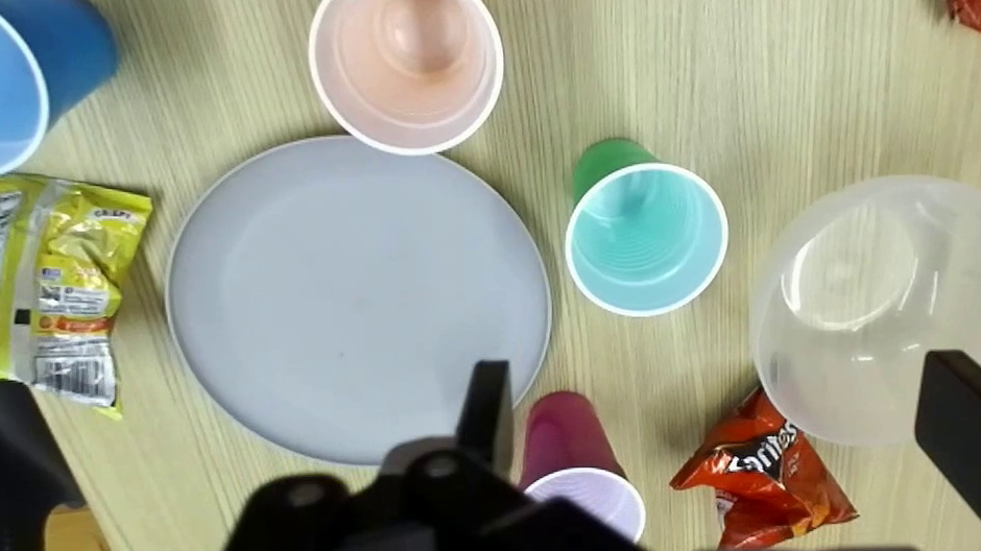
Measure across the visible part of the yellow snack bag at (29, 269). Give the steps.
Physical size ≈ 12.8 cm
Opposite edges: (19, 380), (38, 176)
Size in pixels = √((38 − 19)² + (380 − 176)²) = 205 px
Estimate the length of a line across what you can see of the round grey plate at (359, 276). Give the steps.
Physical size ≈ 26.1 cm
Opposite edges: (192, 370), (518, 217)
Size in pixels = √((518 − 192)² + (370 − 217)²) = 360 px
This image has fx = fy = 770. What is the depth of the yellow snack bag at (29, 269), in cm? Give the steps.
Depth = focal length × physical size / size in pixels = 770 × 12.8 / 205 = 48.1 cm
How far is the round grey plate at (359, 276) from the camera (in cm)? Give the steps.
Depth = focal length × physical size / size in pixels = 770 × 26.1 / 360 = 55.8 cm
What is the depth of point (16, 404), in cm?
80.0
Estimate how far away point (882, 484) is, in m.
0.692
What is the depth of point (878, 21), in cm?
49.9
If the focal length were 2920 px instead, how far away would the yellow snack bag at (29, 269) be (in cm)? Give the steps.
Depth = focal length × physical size / size in pixels = 2920 × 12.8 / 205 = 182.3 cm
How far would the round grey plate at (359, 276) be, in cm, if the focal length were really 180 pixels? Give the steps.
Depth = focal length × physical size / size in pixels = 180 × 26.1 / 360 = 13.1 cm
